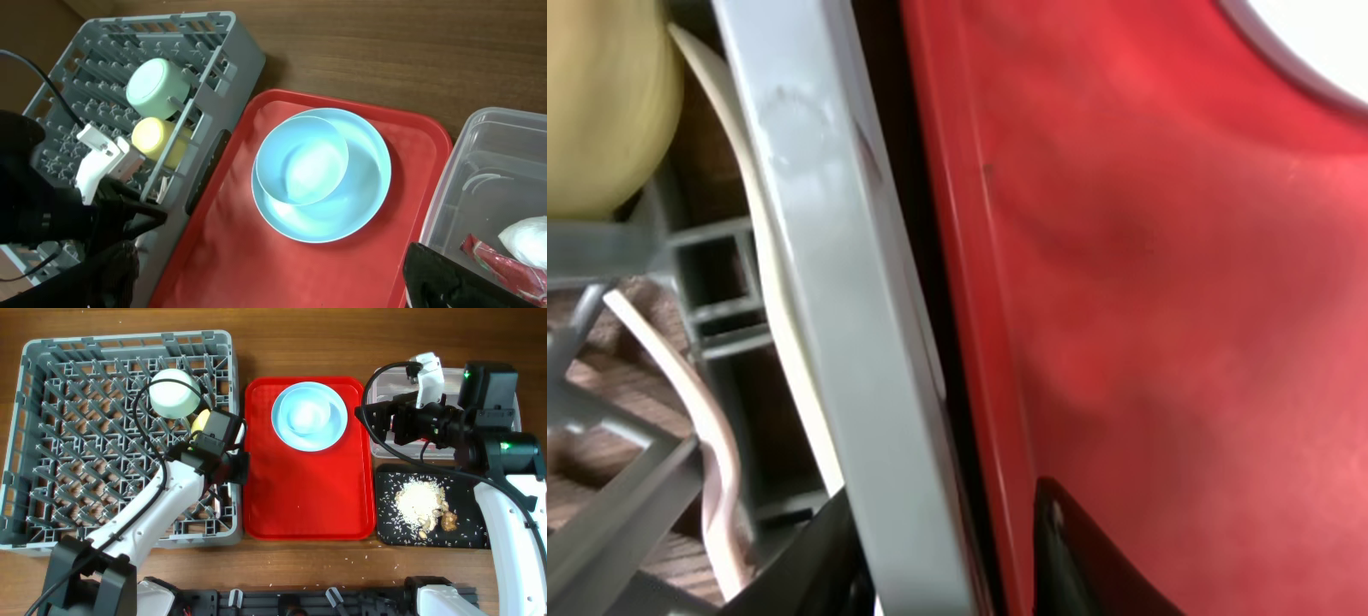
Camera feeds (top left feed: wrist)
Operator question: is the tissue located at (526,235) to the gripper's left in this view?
no
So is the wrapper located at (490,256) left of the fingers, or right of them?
To reach the wrapper located at (490,256), the hand has to go right.
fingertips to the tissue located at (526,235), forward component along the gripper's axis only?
The axial distance from the jaws to the tissue located at (526,235) is 12.2 centimetres.
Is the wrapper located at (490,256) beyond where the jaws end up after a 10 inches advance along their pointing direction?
no
